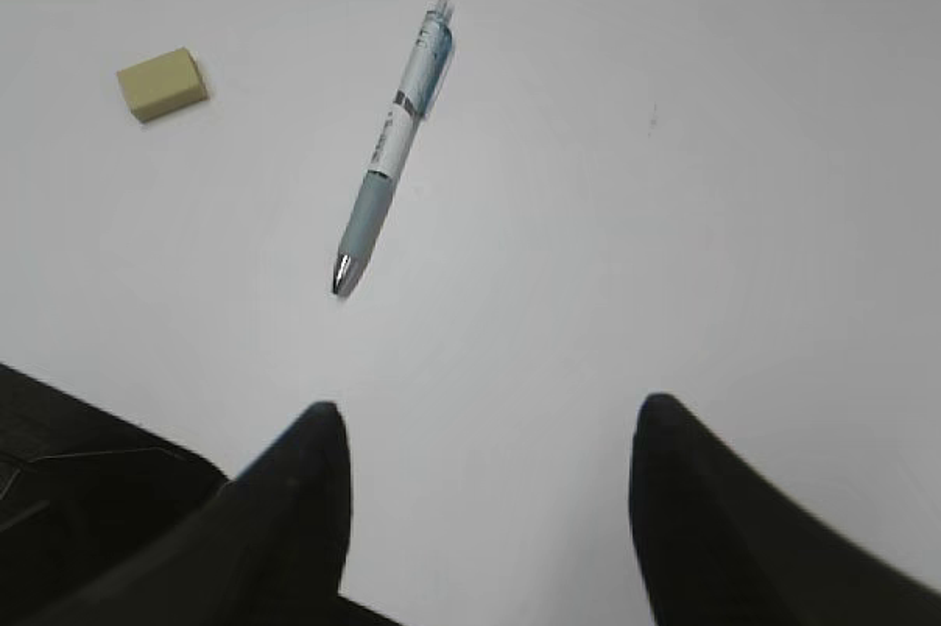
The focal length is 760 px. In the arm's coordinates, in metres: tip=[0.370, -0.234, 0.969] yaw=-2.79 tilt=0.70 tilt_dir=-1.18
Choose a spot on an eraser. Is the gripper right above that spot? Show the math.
Eraser: pixel (161, 83)
Spot straight below the gripper: (500, 488)
Error right in the image ≈ -0.145 m
Error up in the image ≈ 0.171 m
Image right, in the arm's axes = (cos(yaw), sin(yaw)) = (cos(-2.79), sin(-2.79)) = (-0.939, -0.344)
Image up, in the arm's axes = (-sin(yaw), cos(yaw)) = (0.344, -0.939)
Move = error right × image right + error up × image up = -0.145 × (-0.939, -0.344) + 0.171 × (0.344, -0.939) = (0.195, -0.111) m
Goal = tip + move = (0.370, -0.234) + (0.195, -0.111) = (0.565, -0.345) m
Length of the move = √(0.195² + (-0.111)²) = 0.224 m
Lined up (within 0.02 m)? 0.224 ≥ 0.02, so no
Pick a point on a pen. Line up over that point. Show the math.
Pen: pixel (387, 162)
Spot straight below the gripper: (500, 488)
Error right in the image ≈ -0.047 m
Error up in the image ≈ 0.134 m
Image right, in the arm's axes = (cos(yaw), sin(yaw)) = (cos(-2.79), sin(-2.79)) = (-0.939, -0.344)
Image up, in the arm's axes = (-sin(yaw), cos(yaw)) = (0.344, -0.939)
Move = error right × image right + error up × image up = -0.047 × (-0.939, -0.344) + 0.134 × (0.344, -0.939) = (0.090, -0.110) m
Goal = tip + move = (0.370, -0.234) + (0.090, -0.110) = (0.460, -0.344) m
Length of the move = √(0.090² + (-0.110)²) = 0.142 m
Already lined up (within 0.02 m)? 0.142 ≥ 0.02, so no
